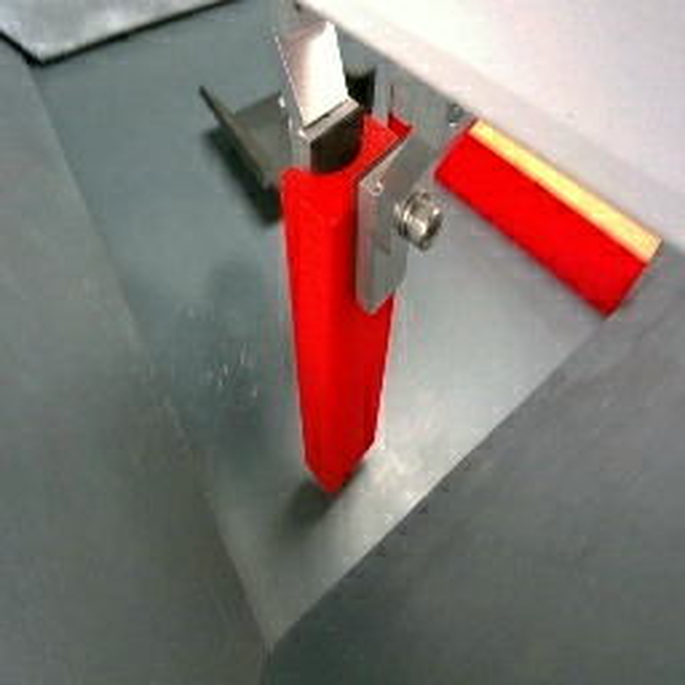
- How far does the spot at pixel (317, 226) lie from the point of view of this shot? [centimeters]
- 13.8 cm
- Tell me the distance from the viewpoint to the spot at pixel (306, 354). [centimeters]
- 18.4 cm
- What's the z-distance of the spot at pixel (132, 135) from the camera? [centimeters]
- 40.0 cm
- I'm trying to tell which is farther from the camera, the spot at pixel (263, 135) or the spot at pixel (175, 485).
- The spot at pixel (263, 135)
- Can you tell how far the spot at pixel (218, 215) is from the camera? [centimeters]
- 35.5 cm
- What's the range from the camera to the spot at pixel (68, 549)? [centimeters]
- 17.5 cm
- If you stretched a string from the spot at pixel (68, 549) straight to the spot at pixel (218, 215), how long would it be? [centimeters]
- 23.3 cm
- How much distance lies between the spot at pixel (306, 354) and the spot at pixel (317, 226), point to point? [centimeters]
- 5.7 cm
